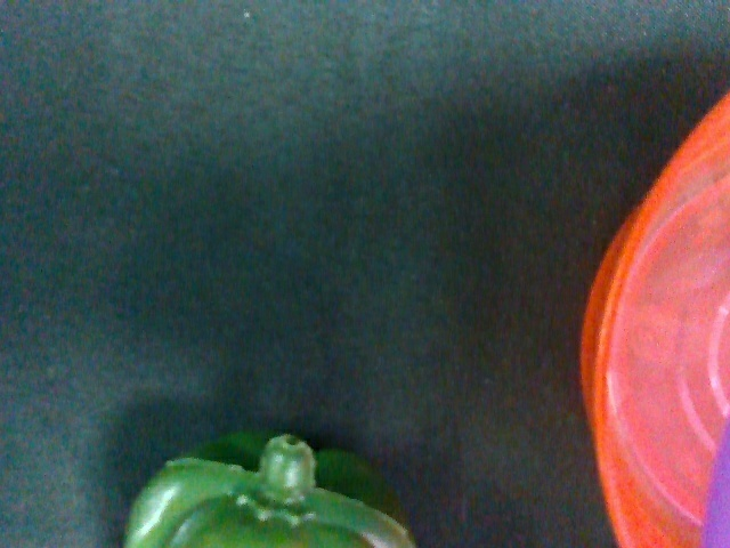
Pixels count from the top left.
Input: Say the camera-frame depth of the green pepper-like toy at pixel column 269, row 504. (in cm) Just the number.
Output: 11.2
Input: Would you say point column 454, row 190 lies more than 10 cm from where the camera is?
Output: yes
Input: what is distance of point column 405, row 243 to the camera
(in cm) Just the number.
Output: 14.7
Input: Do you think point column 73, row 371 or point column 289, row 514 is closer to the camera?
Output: point column 289, row 514
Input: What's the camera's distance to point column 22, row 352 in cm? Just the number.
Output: 14.8
